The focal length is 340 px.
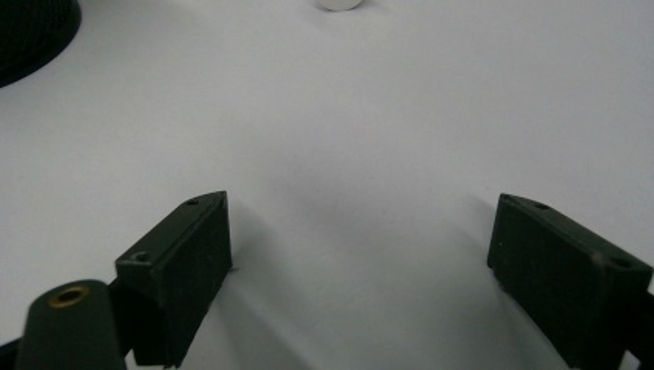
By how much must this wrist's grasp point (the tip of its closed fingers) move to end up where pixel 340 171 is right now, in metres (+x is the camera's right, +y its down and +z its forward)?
(-0.004, -0.011, 0.004)

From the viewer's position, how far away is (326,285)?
0.098 metres

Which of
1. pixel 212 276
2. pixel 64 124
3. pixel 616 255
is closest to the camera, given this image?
pixel 616 255

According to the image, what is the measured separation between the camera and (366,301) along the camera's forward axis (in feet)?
0.314

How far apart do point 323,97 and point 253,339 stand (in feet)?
0.294

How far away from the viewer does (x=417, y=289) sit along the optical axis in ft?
0.319

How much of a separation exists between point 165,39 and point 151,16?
2.0 centimetres

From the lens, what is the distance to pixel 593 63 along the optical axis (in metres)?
0.142

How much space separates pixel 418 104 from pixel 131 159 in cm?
10.9

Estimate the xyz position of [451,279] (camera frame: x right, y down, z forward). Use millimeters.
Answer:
(37, 28, 98)

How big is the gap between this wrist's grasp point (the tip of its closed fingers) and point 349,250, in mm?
17

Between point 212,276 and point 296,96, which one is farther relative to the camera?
point 296,96

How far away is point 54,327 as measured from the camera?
0.047 m

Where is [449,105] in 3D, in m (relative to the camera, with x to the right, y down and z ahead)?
(0.048, -0.031, 0.131)

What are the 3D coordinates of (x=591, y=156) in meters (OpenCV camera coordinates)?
(0.095, -0.010, 0.119)

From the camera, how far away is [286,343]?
0.090 metres

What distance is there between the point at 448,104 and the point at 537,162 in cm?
3.8

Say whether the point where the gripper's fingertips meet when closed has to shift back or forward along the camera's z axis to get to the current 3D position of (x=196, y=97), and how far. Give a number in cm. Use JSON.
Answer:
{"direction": "forward", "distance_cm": 2.2}

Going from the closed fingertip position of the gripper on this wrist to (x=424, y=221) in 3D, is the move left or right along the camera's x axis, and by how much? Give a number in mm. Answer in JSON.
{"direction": "right", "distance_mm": 23}

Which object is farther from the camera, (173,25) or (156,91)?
(173,25)

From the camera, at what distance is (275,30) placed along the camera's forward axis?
15.4 centimetres

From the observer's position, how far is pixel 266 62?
0.471 feet

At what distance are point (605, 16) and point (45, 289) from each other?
0.249m

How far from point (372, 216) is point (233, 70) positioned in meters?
0.086

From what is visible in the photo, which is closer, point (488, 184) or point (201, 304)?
point (201, 304)

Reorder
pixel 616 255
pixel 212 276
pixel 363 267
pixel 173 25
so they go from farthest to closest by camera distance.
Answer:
pixel 173 25 → pixel 363 267 → pixel 212 276 → pixel 616 255

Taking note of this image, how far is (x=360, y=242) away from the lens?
104 millimetres
